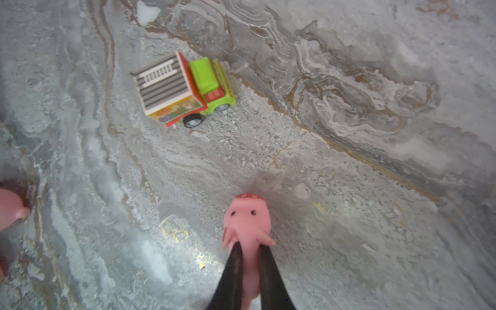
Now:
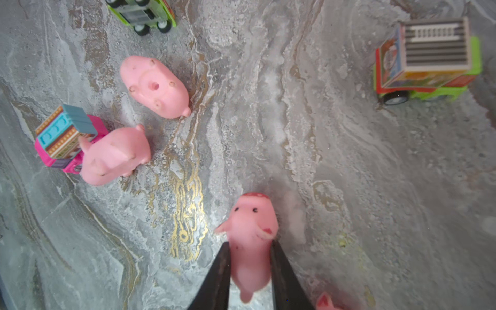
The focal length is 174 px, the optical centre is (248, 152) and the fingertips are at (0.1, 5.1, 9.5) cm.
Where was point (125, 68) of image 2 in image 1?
out of view
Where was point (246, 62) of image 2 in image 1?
[66, 138]
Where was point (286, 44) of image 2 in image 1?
[96, 107]
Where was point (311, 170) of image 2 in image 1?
[155, 213]
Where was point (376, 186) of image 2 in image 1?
[210, 201]
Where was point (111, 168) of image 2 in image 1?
out of view
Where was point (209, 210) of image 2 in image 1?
[79, 296]
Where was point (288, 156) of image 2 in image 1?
[131, 209]
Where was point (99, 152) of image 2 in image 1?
out of view
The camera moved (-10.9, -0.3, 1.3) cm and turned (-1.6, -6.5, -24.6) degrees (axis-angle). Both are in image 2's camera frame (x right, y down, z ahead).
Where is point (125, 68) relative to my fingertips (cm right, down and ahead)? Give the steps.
Match in image 1: out of view, so can't triangulate
Estimated depth ≈ 11.9 cm
Right of the camera ≈ -8.4 cm
Down from the camera ≈ -5.3 cm
From the fingertips = (right, down, depth) - fingertips = (-8.4, -5.3, 11.9) - (0.1, 5.1, 9.5) = (-8.5, -10.4, 2.4) cm
Between the fingers? no
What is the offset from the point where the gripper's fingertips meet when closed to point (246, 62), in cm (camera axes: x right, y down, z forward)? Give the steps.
Match in image 1: (66, 138)
Lens distortion: small
With the camera's turn undone = (66, 138) rotated by (1.6, 6.5, 24.6) degrees = (122, 71)
Shift in x = 122 - 246 = -124 px
Pixels from centre = 122 - 248 = -126 px
Depth = (focal length * move right - pixels from centre * move ahead) / shift = (174 * (-10.9) - (-126) * 1.3) / (-124) = (-1896.6 - (-163.8)) / (-124) = -1732.8 / (-124) = 14.0 cm
Right of the camera ≈ -0.2 cm
Down from the camera ≈ -6.7 cm
From the fingertips = (right, down, depth) - fingertips = (-0.2, -6.7, 14.0) - (0.1, 5.1, 9.5) = (-0.3, -11.8, 4.5) cm
Between the fingers? no
